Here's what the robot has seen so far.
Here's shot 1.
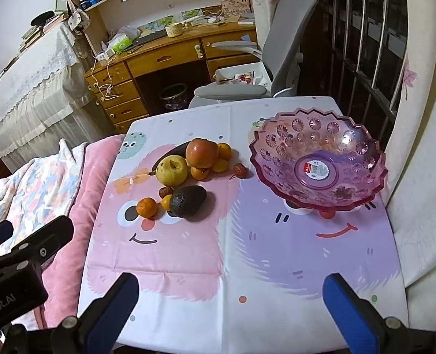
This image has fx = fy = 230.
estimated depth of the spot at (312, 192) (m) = 0.413
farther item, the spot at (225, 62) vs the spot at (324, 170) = spot at (225, 62)
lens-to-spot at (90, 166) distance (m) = 0.863
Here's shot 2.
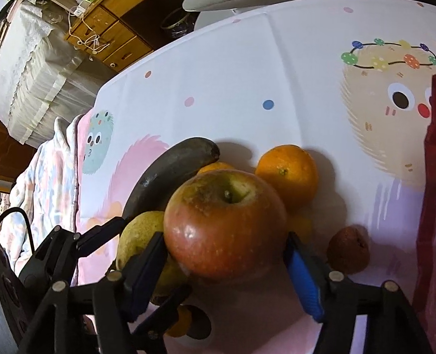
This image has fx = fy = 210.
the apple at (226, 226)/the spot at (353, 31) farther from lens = spot at (353, 31)
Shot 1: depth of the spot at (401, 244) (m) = 0.291
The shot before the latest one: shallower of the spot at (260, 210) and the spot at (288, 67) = spot at (260, 210)
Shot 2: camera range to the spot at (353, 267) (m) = 0.102
